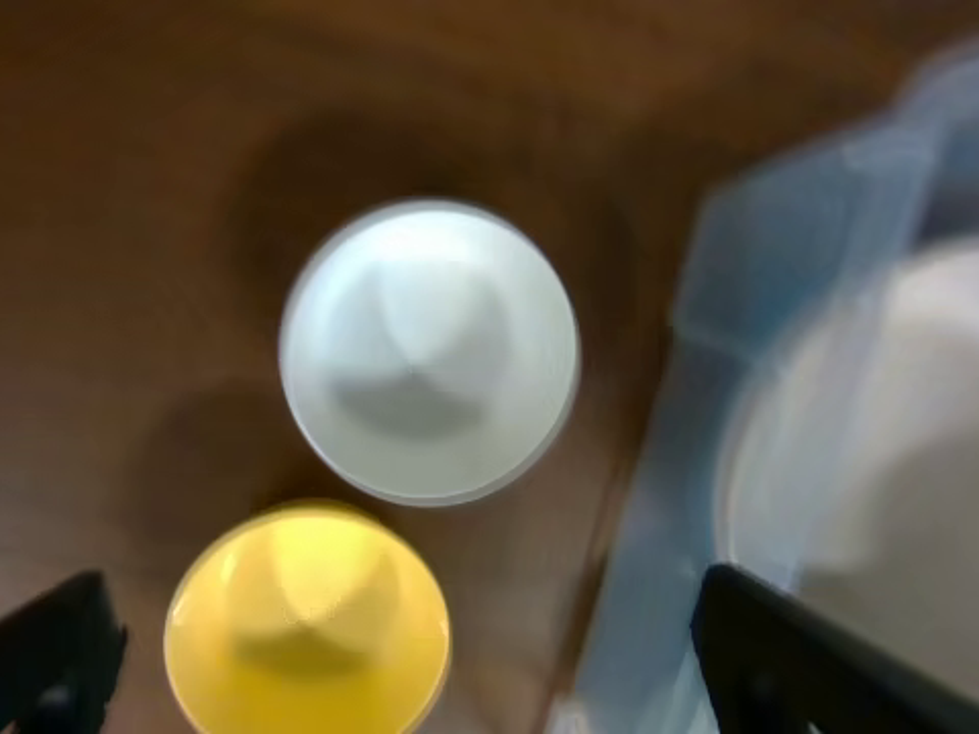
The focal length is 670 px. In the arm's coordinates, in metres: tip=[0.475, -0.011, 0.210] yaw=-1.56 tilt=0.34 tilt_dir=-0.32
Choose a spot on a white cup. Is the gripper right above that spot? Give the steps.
White cup: at (427, 329)
Spot straight below the gripper: (360, 376)
Error right in the picture ~ 0.031 m
Error up in the picture ~ 0.022 m
Picture right, in the arm's axes = (cos(yaw), sin(yaw)) = (cos(-1.56), sin(-1.56)) = (0.011, -1.000)
Picture up, in the arm's axes = (-sin(yaw), cos(yaw)) = (1.000, 0.011)
Move = error right * picture right + error up * picture up = 0.031 * (0.011, -1.000) + 0.022 * (1.000, 0.011) = (0.022, -0.031) m
New position = tip + move = (0.475, -0.011) + (0.022, -0.031) = (0.497, -0.042) m
Length of the move = sqrt(0.022**2 + (-0.031)**2) = 0.038 m
Lined up (within 0.02 m)? 0.038 >= 0.02, so no
